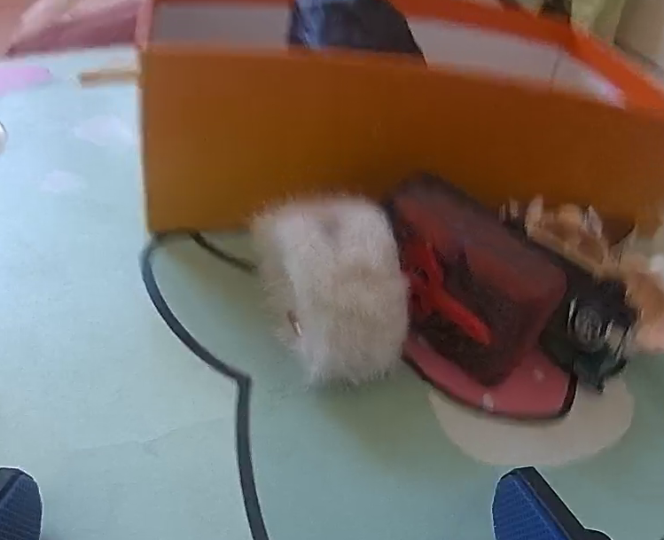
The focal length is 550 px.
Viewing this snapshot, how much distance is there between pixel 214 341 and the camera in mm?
170

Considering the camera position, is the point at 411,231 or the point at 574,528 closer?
the point at 574,528

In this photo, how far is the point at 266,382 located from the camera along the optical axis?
16.2cm

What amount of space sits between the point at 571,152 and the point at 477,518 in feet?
0.497

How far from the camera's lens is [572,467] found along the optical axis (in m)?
0.156

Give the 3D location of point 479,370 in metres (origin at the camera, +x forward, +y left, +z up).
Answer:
(0.173, -0.048, -0.031)

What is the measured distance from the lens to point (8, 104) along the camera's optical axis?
0.272 metres

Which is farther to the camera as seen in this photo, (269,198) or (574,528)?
(269,198)

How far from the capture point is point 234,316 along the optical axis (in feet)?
0.589

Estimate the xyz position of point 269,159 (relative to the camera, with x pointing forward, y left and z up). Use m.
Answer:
(0.192, 0.021, 0.039)

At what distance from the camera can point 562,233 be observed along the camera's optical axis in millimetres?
205

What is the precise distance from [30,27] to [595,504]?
1.947 feet

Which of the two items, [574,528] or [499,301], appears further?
[499,301]

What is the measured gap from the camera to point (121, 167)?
23.5 cm

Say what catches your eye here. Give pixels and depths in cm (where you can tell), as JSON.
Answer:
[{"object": "orange box", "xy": [380, 129], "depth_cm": 19.1}, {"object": "red-black case", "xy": [479, 281], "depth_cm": 16.0}, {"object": "small doll", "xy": [621, 264]}]

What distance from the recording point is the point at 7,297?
0.167m

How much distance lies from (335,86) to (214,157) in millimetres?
49

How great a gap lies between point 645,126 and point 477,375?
0.456ft
